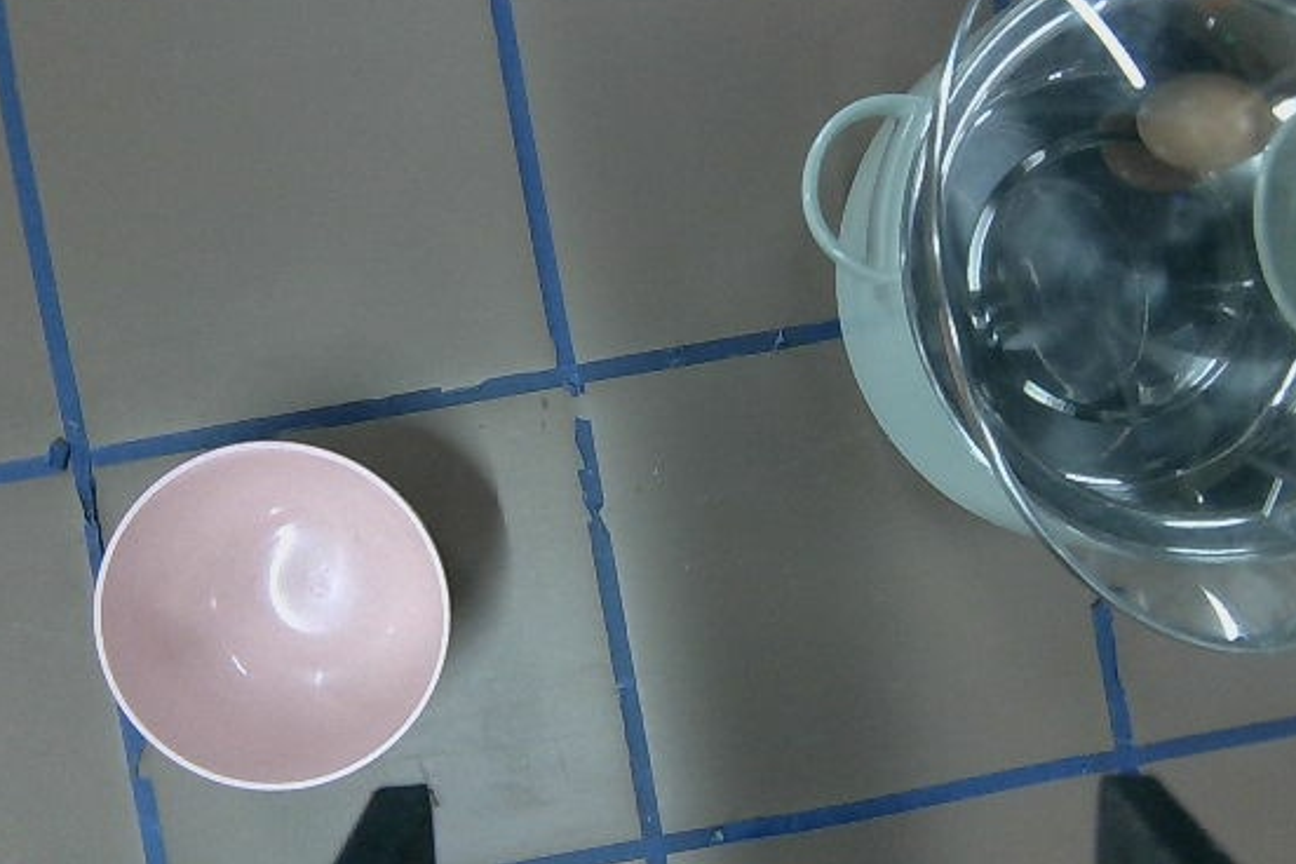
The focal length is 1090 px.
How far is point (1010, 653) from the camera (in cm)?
53.9
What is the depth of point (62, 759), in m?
0.526
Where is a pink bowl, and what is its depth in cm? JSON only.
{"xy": [273, 585], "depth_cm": 51.6}
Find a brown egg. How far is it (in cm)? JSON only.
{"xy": [1200, 123], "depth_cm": 42.5}
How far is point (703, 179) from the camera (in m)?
0.523
